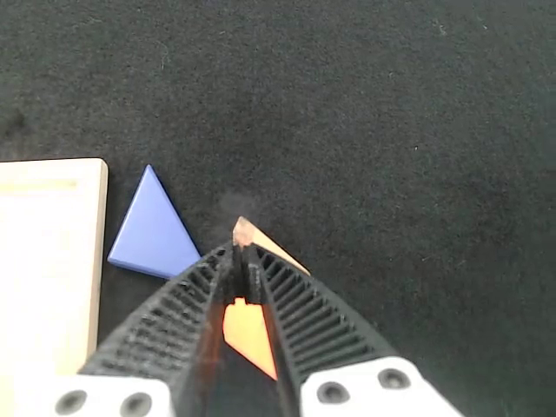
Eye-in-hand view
> Depth reading at the surface at (195, 221)?
18.4cm
> Depth-wise, the surface at (164, 46) or the surface at (410, 259): which comes first?
the surface at (410, 259)
> How far is the surface at (154, 224) from where the picture was taken?
17.2cm
> distance from camera to the surface at (354, 277)?
17.7cm
> What's the camera depth reading for the surface at (246, 169)?
19.5cm
